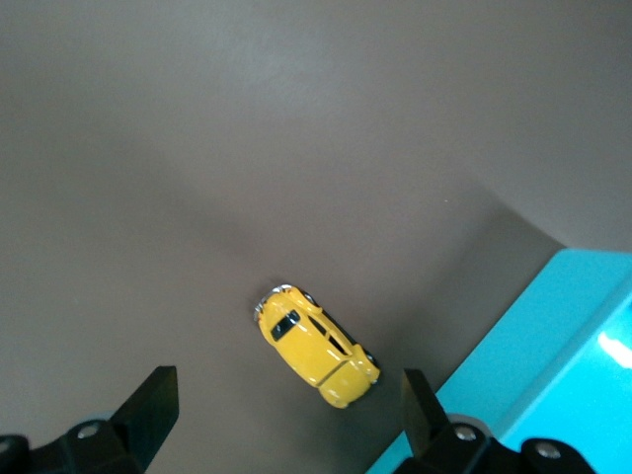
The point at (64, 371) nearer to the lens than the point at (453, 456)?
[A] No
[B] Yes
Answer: A
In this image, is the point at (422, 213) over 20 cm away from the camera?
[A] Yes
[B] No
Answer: A
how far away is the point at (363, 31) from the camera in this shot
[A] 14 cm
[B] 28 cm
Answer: B
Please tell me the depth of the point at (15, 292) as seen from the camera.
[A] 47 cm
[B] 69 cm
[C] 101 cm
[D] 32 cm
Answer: D
